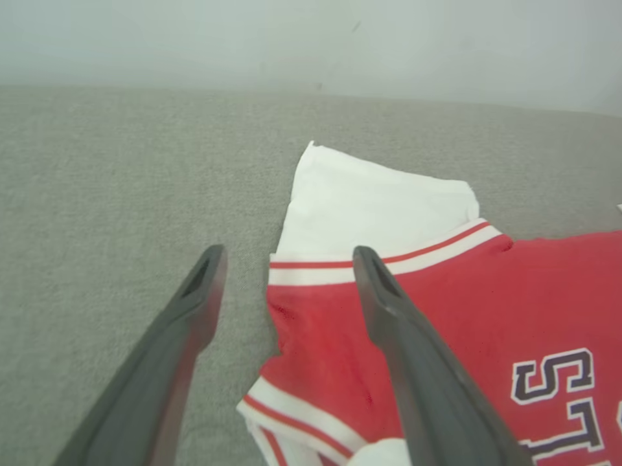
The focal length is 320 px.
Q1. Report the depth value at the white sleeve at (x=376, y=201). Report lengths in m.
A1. ~0.236 metres

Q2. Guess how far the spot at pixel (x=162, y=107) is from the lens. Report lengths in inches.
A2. ~10.0 inches

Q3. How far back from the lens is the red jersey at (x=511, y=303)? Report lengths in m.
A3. ~0.215 metres

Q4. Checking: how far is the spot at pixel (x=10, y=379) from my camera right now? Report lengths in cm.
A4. ~12.8 centimetres

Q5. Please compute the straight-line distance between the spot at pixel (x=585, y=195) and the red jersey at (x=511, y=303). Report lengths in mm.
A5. ~179 millimetres

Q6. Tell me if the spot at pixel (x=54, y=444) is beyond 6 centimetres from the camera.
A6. Yes

